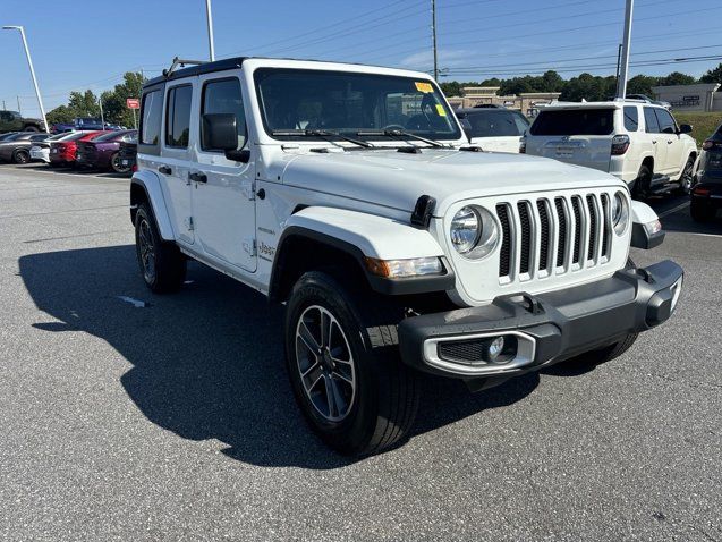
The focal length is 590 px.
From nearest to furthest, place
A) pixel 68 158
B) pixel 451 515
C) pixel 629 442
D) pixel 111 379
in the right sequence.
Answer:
pixel 451 515, pixel 629 442, pixel 111 379, pixel 68 158

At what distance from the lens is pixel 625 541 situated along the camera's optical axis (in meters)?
2.37

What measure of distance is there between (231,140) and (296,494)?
2.06m

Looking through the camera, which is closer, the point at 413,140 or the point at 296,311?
the point at 296,311

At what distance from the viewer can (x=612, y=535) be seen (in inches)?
94.7

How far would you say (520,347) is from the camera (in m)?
2.47

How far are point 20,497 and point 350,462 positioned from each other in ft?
5.00

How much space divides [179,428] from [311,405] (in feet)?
2.60

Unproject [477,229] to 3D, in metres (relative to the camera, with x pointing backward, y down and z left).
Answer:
(-2.68, -0.19, -0.53)

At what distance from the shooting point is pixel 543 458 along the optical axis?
2956 millimetres

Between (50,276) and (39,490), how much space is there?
474cm

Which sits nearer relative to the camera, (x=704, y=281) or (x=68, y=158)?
(x=704, y=281)

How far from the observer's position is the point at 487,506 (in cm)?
260

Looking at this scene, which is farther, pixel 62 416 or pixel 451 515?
pixel 62 416

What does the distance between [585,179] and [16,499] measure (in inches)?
123

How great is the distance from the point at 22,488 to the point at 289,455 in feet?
4.09

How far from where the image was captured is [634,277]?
119 inches

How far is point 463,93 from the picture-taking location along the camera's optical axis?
79673 millimetres

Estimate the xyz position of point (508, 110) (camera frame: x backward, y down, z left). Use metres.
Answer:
(-12.86, -3.48, -3.20)

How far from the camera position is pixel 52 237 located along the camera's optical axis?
936 cm

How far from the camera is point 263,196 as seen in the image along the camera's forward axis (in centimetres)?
366

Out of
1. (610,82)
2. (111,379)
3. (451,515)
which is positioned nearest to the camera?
(451,515)

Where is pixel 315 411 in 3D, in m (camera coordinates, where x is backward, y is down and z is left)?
(-3.08, 0.73, 0.24)
